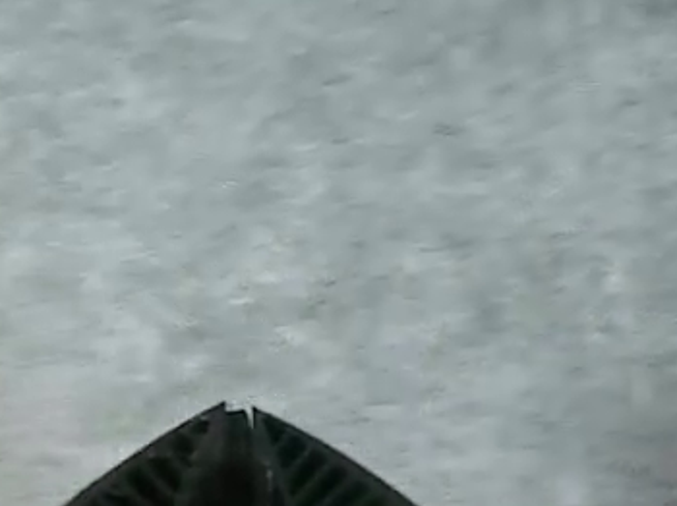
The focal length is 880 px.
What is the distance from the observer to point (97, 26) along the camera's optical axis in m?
0.22

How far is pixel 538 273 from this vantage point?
0.754ft

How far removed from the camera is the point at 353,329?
23.7cm

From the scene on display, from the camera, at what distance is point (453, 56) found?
21.4 centimetres

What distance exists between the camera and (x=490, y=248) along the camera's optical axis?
0.23 meters

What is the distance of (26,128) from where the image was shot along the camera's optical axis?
0.22m

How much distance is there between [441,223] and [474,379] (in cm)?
4.6

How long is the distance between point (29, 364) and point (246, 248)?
0.07 m

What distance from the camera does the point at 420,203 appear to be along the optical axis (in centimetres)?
22.5

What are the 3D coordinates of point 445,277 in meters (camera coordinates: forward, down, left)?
(0.231, 0.006, -0.028)

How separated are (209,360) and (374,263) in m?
0.05

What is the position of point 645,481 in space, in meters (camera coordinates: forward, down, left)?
(0.247, 0.065, -0.086)

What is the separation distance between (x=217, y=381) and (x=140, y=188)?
58 millimetres

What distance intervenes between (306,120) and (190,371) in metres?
0.08

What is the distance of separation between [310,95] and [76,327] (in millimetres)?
92

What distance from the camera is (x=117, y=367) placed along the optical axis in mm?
244

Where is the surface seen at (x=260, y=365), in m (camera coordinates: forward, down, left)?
(0.242, 0.031, 0.022)

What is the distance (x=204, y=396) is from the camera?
0.806 feet
